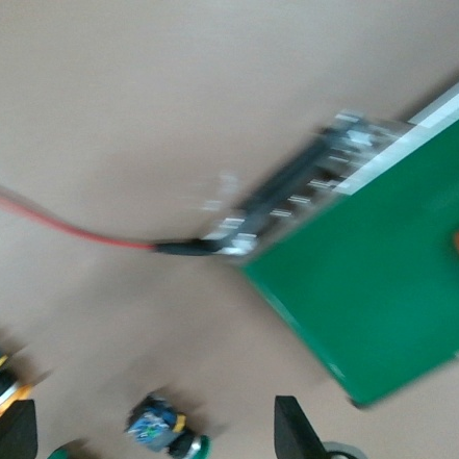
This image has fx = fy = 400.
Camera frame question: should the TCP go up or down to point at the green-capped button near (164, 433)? Down.
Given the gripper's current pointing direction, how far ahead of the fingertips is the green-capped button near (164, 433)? 0.193 m.
